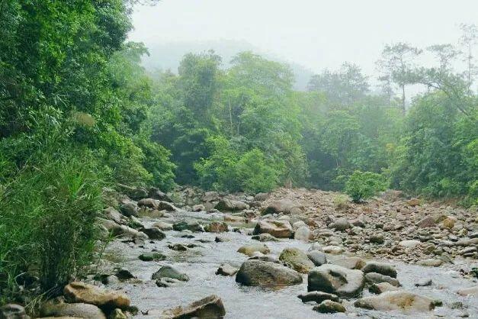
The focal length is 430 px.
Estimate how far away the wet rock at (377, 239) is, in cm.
983.6
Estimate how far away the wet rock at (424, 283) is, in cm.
623.4
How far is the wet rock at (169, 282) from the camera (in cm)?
602.7
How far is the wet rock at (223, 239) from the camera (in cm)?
1026.6
